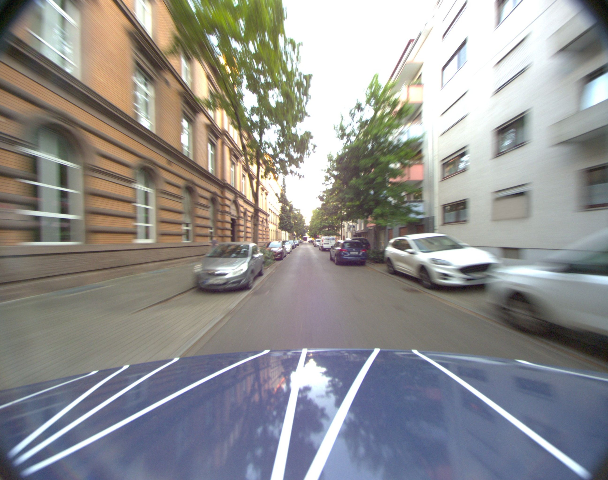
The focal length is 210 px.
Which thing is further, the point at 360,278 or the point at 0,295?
the point at 360,278

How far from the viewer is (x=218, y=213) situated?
52.9 ft

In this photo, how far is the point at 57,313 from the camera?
4.55m

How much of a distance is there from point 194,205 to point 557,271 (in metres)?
14.4

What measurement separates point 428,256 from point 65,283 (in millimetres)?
10379

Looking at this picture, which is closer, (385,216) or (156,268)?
(156,268)

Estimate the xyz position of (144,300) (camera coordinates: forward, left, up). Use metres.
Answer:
(5.73, 4.32, -1.55)

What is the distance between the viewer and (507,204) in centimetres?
897

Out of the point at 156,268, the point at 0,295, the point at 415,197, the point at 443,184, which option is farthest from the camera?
the point at 415,197

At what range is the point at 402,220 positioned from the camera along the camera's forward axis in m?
11.9

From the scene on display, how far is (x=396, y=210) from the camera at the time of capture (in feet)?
44.3

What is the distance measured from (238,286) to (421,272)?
221 inches

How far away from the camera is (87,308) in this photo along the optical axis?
4.91 m

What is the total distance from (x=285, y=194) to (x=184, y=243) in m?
18.4

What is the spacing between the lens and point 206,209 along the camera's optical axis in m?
14.3

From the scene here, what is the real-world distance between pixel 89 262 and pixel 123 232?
1.59 metres

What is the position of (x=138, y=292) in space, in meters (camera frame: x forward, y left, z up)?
(6.35, 4.94, -1.50)

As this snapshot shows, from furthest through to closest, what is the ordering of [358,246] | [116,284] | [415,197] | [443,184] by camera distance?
[415,197] → [443,184] → [358,246] → [116,284]

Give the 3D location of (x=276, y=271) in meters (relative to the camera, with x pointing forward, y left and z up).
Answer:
(11.24, 1.53, -1.55)

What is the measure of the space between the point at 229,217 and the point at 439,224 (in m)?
15.4

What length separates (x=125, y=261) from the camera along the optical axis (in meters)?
7.76

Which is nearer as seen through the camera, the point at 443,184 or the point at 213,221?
the point at 443,184

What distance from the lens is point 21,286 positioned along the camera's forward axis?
4929 millimetres
